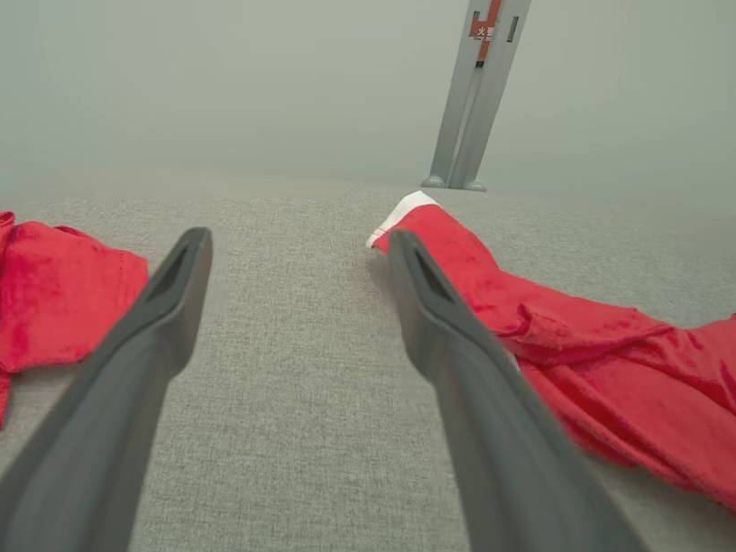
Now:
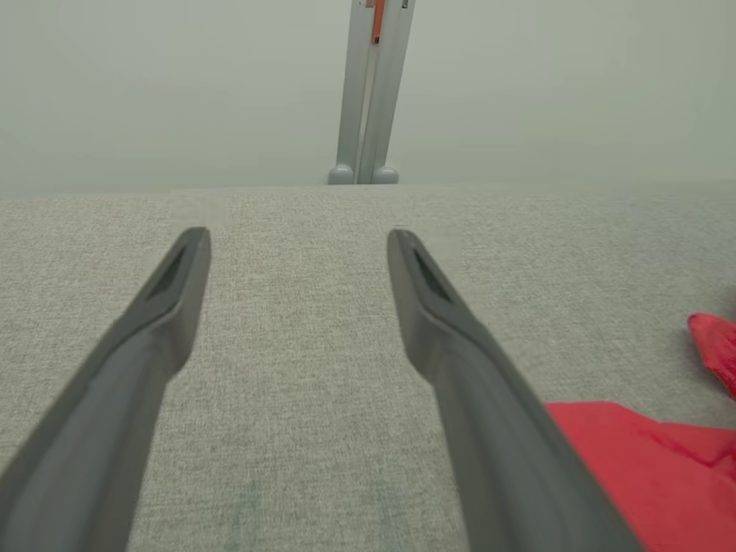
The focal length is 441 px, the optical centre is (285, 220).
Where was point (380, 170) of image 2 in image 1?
[469, 185]
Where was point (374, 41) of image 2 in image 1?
[479, 65]
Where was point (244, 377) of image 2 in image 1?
[386, 300]
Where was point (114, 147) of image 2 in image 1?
[240, 143]
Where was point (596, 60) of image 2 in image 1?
[692, 98]
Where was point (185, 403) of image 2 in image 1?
[348, 309]
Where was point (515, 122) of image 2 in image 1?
[606, 150]
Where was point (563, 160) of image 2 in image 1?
[652, 190]
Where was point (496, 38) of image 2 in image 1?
[594, 72]
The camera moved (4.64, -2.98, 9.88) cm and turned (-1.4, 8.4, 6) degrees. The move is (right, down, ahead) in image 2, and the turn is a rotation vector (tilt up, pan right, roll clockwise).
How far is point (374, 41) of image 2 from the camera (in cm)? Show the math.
Match in image 1: (479, 65)
Lens distortion: small
With the camera's turn undone = (479, 65) rotated by (1.4, -8.4, -6) degrees = (391, 45)
Shift in x = 391 - 374 = 17 px
Pixels from centre = 391 - 285 = 106 px
Depth = (focal length · move right - pixels from centre · move ahead) / shift = (441 · 4.64 - 106 · 9.88) / 17 = (2046.24 - 1047.28) / 17 = 998.96 / 17 = 58.8 cm
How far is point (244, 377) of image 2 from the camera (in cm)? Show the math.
Match in image 1: (386, 300)
Lens distortion: small
With the camera's turn undone = (386, 300) rotated by (1.4, -8.4, -6) degrees = (327, 280)
Shift in y = 280 - 377 = -97 px
Pixels from centre = 280 - 220 = 60 px
Depth = (focal length · move down - pixels from centre · move ahead) / shift = (441 · (-2.98) - 60 · 9.88) / (-97) = (-1314.18 - 592.8) / (-97) = -1906.98 / (-97) = 19.7 cm
